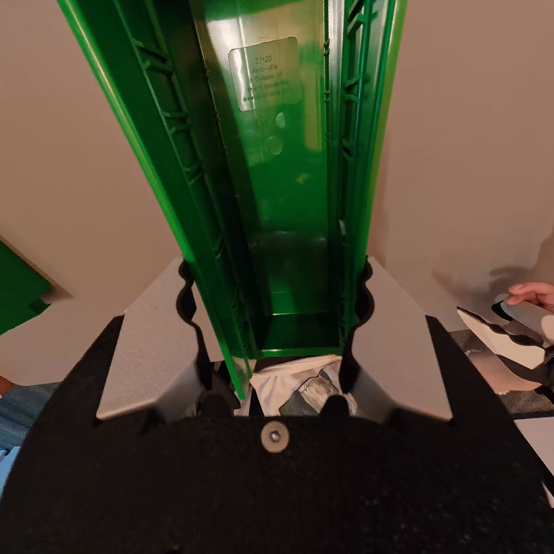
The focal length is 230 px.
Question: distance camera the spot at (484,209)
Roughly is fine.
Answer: 28 centimetres

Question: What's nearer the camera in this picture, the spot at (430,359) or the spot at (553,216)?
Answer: the spot at (430,359)

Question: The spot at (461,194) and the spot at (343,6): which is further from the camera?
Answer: the spot at (461,194)

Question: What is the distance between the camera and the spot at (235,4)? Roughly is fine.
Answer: 12 centimetres

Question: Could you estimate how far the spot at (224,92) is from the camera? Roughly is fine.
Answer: 14 centimetres

